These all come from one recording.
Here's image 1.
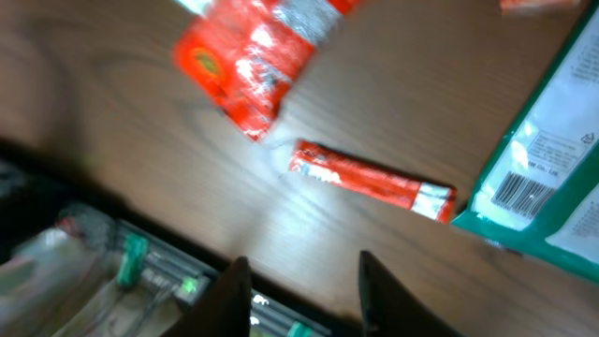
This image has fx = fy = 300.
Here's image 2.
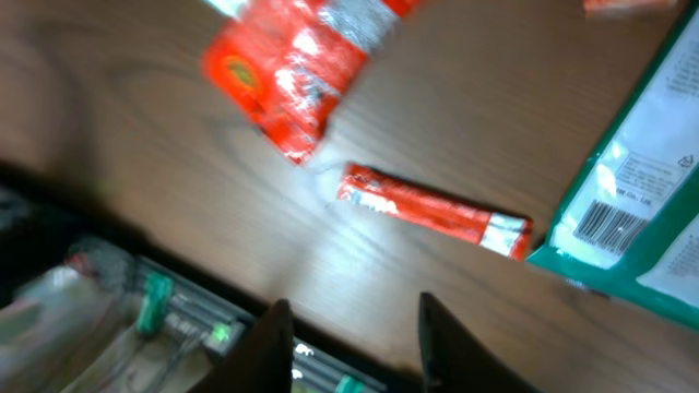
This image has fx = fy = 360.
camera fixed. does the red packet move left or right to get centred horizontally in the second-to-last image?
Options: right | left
left
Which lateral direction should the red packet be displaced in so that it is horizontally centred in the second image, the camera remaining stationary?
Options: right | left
left
